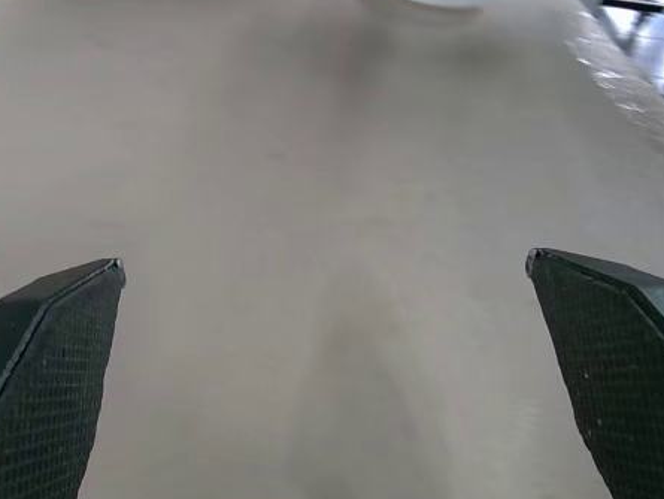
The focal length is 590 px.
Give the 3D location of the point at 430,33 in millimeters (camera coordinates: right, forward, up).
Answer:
(51, 303, 112)

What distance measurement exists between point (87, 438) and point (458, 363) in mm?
86

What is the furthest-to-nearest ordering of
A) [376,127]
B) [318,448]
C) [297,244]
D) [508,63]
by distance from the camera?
[508,63] > [376,127] > [297,244] > [318,448]

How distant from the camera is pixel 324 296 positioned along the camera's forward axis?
0.494 feet

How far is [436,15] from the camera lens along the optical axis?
1.062 feet

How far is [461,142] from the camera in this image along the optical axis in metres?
0.217

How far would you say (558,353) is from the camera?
0.318 feet

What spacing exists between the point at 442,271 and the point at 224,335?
6.2 cm

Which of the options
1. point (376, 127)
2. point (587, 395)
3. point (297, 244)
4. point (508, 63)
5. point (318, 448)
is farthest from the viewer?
point (508, 63)

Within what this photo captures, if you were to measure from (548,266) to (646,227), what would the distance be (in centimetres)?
11.1

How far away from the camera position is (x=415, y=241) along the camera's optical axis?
6.72 inches

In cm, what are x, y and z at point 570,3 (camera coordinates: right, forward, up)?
(15.1, 37.4, 15.6)

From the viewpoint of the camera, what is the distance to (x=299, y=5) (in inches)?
12.46

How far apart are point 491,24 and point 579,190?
0.159 metres

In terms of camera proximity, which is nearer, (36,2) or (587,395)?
(587,395)

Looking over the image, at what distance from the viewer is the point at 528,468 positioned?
12.1 cm

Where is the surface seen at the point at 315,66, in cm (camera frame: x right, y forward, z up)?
(-0.7, 25.5, 8.0)

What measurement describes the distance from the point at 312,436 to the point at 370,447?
12 mm

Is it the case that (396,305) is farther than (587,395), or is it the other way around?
(396,305)

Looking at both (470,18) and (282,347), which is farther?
(470,18)

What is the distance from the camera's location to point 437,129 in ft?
0.730

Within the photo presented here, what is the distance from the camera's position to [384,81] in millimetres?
251
